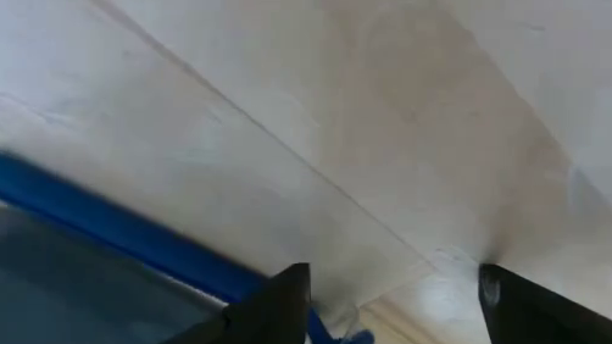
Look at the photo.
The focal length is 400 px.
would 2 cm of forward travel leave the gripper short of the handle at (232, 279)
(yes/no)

No

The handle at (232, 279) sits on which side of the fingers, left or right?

left

